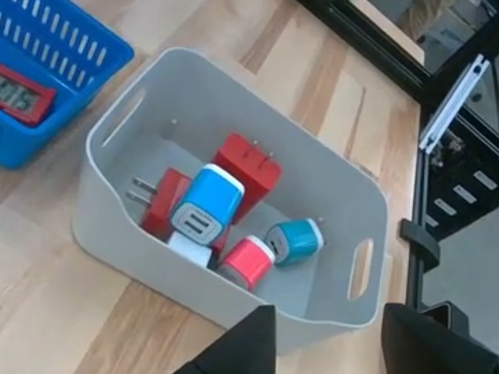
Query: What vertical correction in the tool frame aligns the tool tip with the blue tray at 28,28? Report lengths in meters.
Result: The gripper's vertical error to the blue tray at 28,28, expressed in its own frame, is 0.092 m up.
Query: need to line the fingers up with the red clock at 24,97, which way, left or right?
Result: My answer: left.
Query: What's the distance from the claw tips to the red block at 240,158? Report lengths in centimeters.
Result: Around 22.9 cm, I'd say.
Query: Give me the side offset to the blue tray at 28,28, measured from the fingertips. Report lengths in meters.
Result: Maybe 0.197 m to the left.
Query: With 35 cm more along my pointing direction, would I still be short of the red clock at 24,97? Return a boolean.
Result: false
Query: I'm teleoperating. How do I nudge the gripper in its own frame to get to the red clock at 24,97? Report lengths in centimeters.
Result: Shift 19.0 cm to the left, 4.7 cm up and 21.3 cm forward.
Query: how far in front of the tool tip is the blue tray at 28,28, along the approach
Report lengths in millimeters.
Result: Estimated 246 mm.
